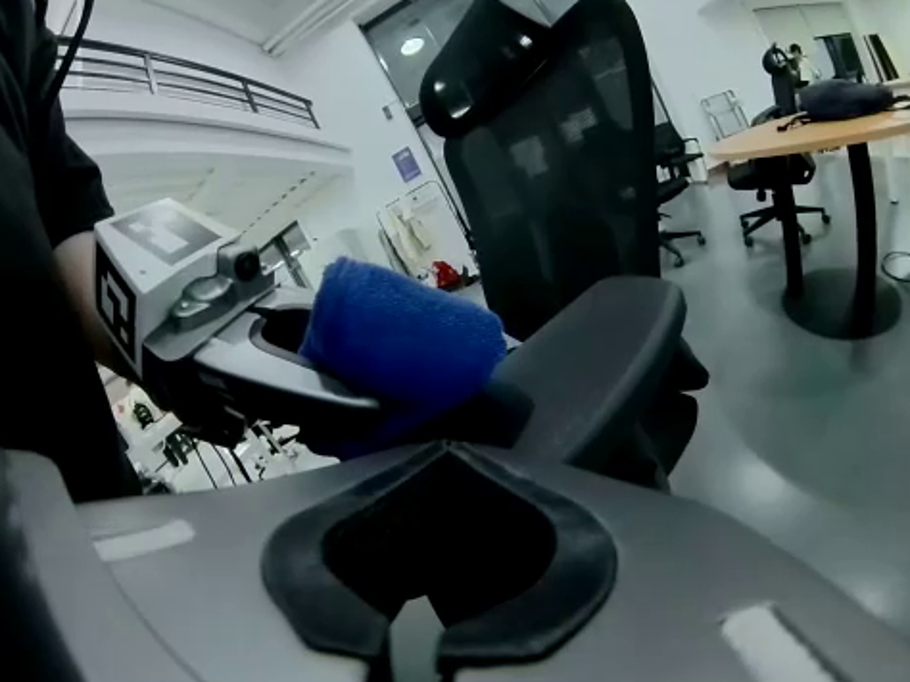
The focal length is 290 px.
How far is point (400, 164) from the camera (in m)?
3.785
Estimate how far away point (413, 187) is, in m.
3.847
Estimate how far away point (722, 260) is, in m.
1.454
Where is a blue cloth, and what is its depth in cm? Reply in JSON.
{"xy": [415, 346], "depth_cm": 12.0}
